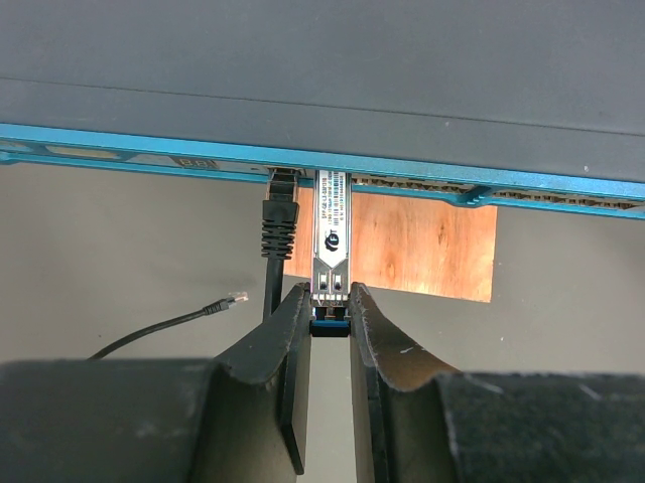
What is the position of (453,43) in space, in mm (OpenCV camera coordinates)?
(42, -67, 132)

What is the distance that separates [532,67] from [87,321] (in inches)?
17.56

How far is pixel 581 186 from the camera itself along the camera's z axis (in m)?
0.128

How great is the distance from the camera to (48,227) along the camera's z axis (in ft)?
1.377

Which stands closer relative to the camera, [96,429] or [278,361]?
[96,429]

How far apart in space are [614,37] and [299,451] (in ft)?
0.532

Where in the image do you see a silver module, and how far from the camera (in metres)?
(331, 236), 0.135 metres

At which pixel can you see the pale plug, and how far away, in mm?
[237,298], 415 mm

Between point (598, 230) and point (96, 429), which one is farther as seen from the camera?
point (598, 230)

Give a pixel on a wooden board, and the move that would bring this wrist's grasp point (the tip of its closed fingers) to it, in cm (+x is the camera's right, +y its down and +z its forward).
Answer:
(423, 247), offset (10.1, -1.4, 26.9)

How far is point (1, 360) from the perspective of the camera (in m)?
0.399

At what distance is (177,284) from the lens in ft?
1.362

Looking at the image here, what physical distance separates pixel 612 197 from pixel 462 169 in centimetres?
5.6

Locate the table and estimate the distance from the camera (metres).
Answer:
(121, 242), 0.420 metres

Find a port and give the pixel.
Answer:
[402, 184]

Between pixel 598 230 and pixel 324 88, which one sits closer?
pixel 324 88

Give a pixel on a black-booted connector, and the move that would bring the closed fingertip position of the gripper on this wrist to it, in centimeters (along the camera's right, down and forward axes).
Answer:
(279, 216), offset (-1.9, -2.9, 0.0)

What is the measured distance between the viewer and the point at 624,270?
17.03 inches

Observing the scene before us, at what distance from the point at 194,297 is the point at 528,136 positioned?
364mm

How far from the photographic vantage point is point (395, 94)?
130mm

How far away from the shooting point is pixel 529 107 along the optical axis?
0.130m

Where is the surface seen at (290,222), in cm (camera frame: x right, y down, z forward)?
(-1.4, -0.7, 15.1)

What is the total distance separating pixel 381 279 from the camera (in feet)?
1.352
